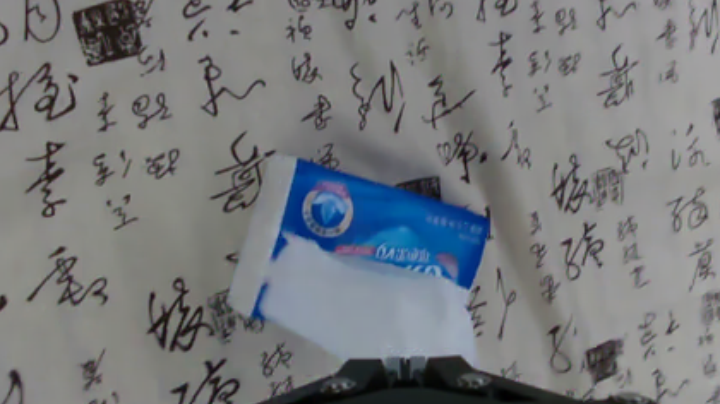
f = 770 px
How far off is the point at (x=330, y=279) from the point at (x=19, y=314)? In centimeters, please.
16.3

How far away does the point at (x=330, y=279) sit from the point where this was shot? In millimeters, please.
413

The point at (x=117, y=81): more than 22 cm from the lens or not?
yes

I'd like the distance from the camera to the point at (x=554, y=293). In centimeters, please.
54.6

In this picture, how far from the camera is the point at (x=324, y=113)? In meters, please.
0.473

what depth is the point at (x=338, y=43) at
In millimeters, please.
474

